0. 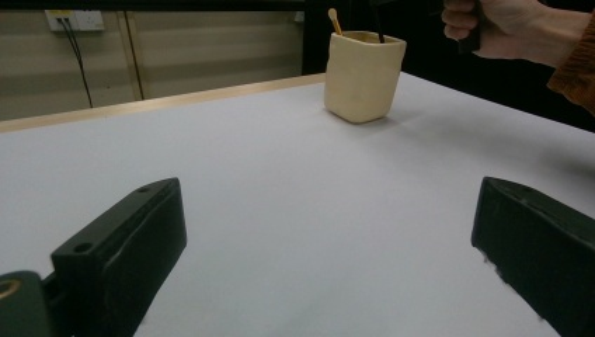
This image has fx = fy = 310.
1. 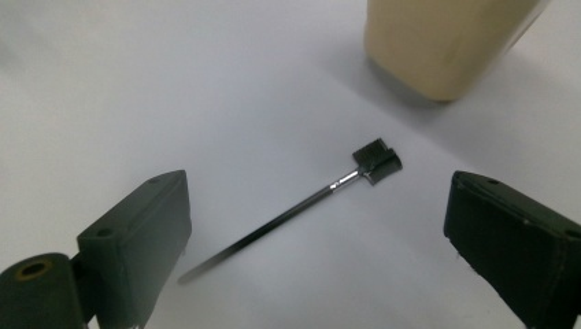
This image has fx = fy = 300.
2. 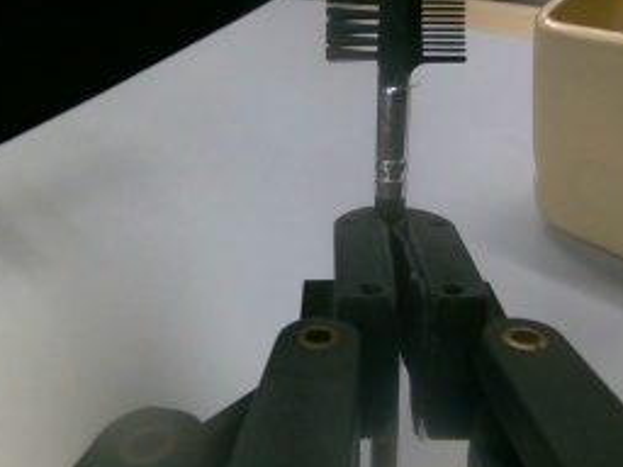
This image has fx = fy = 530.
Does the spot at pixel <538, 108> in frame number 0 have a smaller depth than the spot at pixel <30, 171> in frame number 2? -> No.
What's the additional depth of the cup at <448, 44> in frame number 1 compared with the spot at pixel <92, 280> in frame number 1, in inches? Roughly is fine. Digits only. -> 4
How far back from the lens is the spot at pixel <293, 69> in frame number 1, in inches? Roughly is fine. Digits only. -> 9
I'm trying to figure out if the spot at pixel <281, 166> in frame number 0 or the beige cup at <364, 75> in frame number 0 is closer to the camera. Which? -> spot at pixel <281, 166> in frame number 0
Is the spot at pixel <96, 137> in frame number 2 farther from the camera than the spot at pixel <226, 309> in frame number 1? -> Yes.
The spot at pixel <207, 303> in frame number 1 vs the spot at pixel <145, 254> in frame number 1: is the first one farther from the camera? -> Yes.
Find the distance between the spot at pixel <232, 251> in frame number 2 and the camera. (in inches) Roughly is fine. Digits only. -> 13
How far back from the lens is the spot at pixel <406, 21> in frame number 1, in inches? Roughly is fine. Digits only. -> 6
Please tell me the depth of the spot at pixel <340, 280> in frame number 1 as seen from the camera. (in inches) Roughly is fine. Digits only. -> 7
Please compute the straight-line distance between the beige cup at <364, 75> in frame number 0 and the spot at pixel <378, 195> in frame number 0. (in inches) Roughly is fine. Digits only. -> 7
